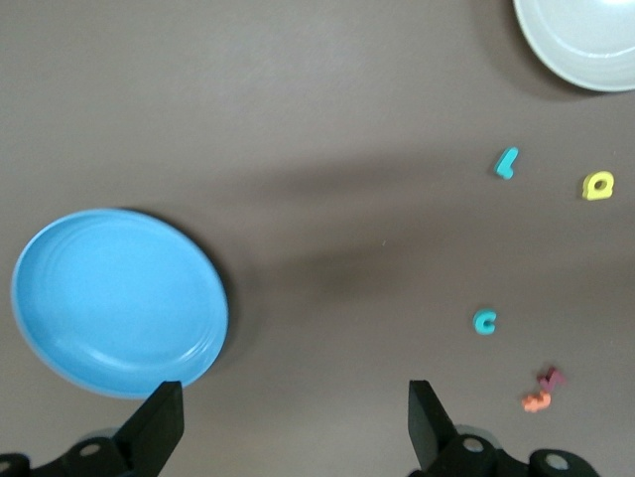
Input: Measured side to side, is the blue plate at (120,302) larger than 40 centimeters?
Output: no
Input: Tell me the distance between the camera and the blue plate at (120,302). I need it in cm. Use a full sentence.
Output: The distance from the camera to the blue plate at (120,302) comes out to 38.0 centimeters.
